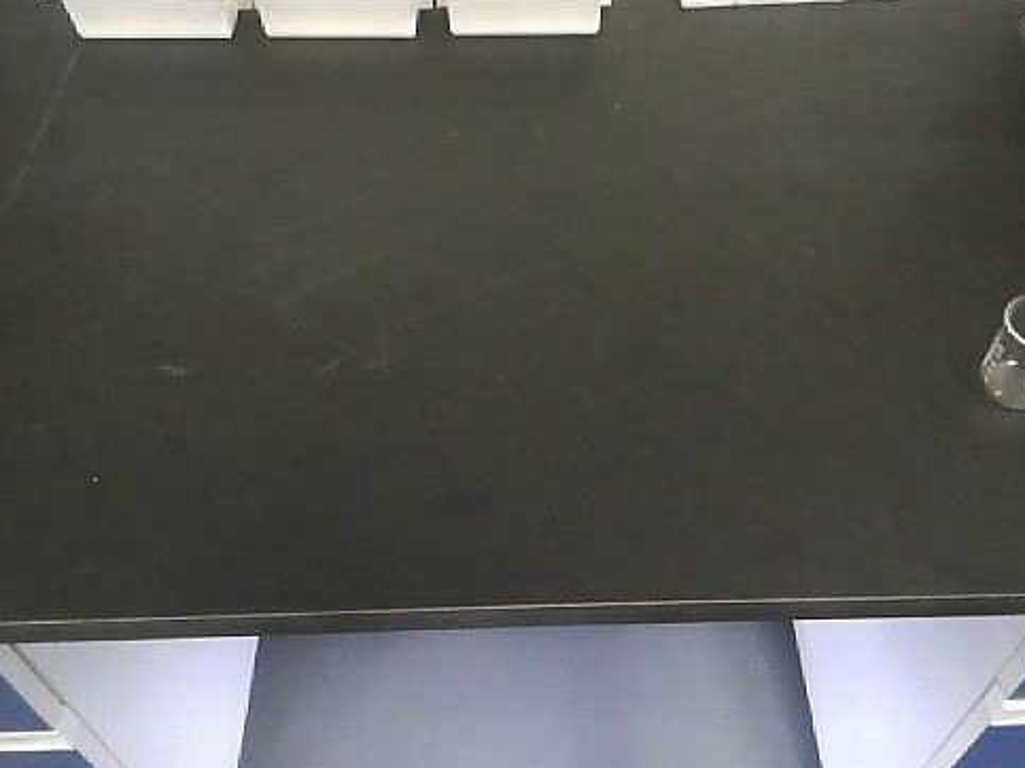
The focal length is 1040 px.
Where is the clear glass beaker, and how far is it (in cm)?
(1023, 365), 66.0 cm
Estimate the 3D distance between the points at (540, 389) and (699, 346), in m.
0.109
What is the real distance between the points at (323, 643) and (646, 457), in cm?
87.8
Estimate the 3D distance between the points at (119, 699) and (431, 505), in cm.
39.3
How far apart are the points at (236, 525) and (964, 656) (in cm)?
56.9
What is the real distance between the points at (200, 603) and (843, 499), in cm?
36.6
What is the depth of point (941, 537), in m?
0.600
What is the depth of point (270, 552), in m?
0.585
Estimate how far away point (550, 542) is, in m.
0.592
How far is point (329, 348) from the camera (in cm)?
67.8
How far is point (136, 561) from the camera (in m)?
0.583
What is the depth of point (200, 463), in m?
0.622
